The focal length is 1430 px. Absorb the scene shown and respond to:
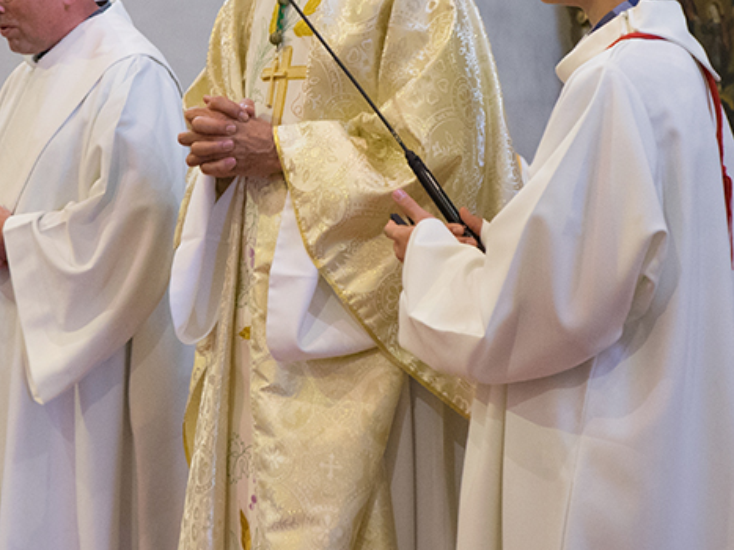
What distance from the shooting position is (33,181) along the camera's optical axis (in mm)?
3070

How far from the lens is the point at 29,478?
2925mm

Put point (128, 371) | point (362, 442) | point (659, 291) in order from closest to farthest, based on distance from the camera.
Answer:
point (659, 291) → point (362, 442) → point (128, 371)

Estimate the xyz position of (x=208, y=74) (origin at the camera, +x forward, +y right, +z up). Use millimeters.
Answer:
(2727, -305, 384)

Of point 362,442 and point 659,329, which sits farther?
point 362,442

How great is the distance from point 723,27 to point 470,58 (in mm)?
6087

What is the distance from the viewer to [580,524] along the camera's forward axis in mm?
1775

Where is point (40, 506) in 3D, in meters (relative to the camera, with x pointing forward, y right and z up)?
(2.92, -0.68, -0.48)

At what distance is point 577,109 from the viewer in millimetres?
1809

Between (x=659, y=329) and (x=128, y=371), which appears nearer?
(x=659, y=329)

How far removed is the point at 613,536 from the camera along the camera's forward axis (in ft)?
5.81

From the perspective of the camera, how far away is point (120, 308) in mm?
2894

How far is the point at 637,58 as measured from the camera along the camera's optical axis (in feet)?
5.96

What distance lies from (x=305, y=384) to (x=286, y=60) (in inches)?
21.7

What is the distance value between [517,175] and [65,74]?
1.17 meters

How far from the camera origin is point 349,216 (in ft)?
7.11

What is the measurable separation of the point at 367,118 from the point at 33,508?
1187mm

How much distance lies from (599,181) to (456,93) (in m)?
0.52

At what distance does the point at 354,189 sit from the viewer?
217 cm

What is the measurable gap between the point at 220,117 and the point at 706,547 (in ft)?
3.26

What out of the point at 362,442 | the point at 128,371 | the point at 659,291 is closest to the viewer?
the point at 659,291

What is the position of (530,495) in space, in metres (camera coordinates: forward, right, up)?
(1.84, 0.21, -0.28)

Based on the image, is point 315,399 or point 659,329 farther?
point 315,399
